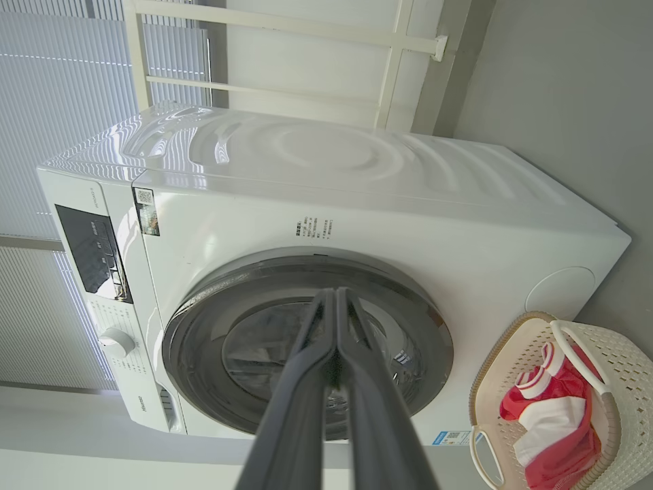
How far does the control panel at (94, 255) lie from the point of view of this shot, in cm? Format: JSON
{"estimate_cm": 48.3}
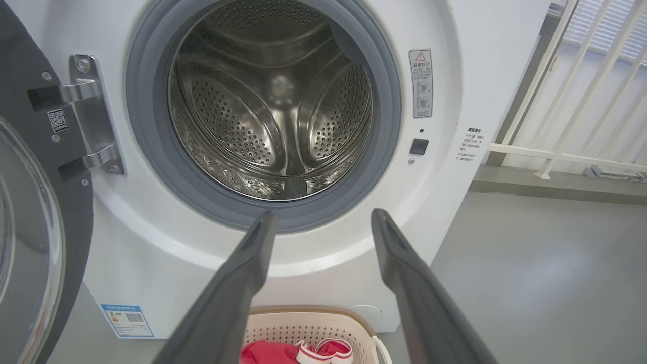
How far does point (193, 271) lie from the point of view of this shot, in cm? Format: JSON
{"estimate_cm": 40.0}
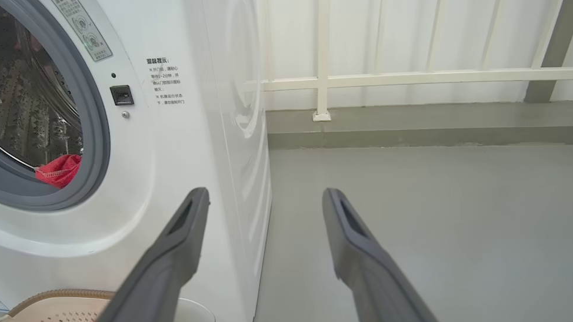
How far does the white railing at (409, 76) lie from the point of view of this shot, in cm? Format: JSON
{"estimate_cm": 120.5}
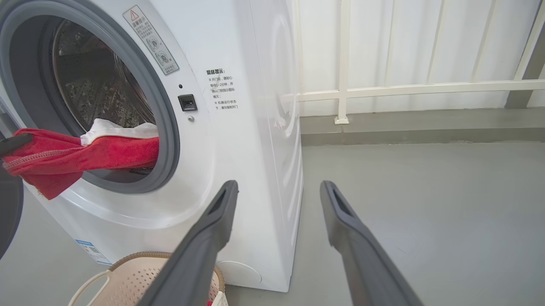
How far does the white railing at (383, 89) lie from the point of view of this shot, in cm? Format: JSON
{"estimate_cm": 105.3}
